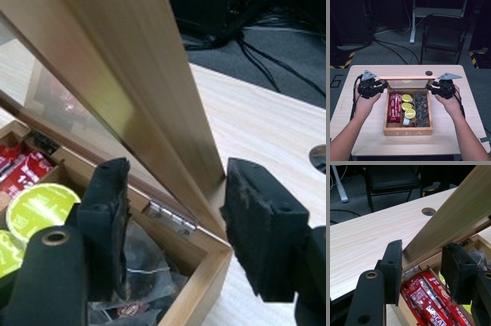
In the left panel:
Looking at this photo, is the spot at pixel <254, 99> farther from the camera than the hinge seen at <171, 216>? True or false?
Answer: true
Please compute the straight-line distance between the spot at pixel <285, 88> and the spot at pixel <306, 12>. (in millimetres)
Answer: 499 mm
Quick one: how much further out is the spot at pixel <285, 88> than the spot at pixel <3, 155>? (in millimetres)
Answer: 1270 mm
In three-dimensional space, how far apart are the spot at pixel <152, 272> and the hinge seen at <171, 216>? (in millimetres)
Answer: 39 mm
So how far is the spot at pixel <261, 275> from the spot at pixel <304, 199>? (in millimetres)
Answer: 277 mm
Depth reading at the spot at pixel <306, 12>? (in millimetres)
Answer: 1715 mm
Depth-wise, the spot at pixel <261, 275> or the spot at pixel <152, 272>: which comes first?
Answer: the spot at pixel <261, 275>
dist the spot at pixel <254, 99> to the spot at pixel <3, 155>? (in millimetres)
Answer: 318 mm
